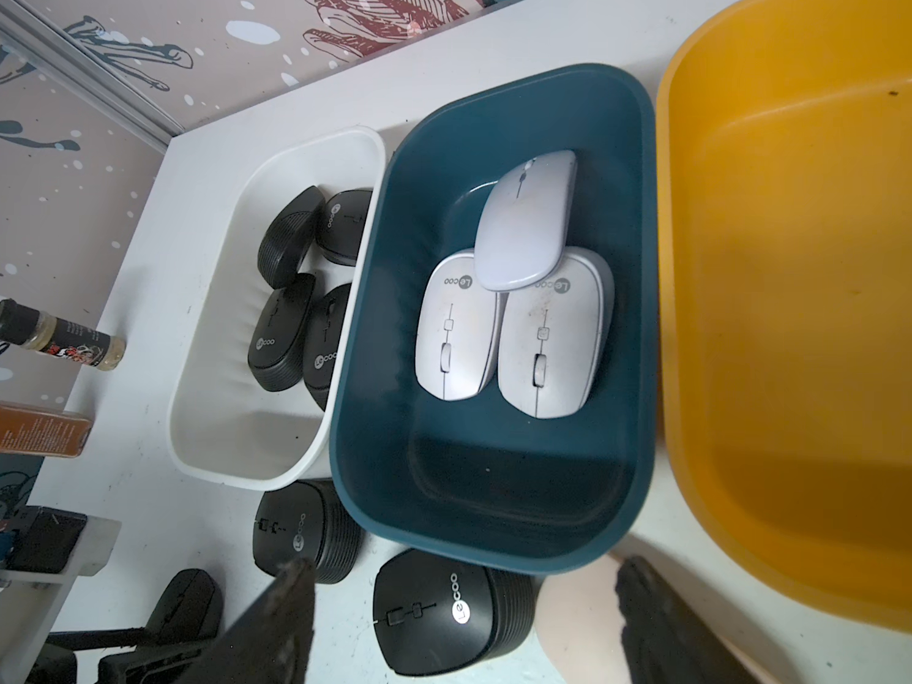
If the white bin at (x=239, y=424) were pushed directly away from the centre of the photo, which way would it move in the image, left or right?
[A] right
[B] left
B
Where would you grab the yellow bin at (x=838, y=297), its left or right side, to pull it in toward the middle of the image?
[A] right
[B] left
B
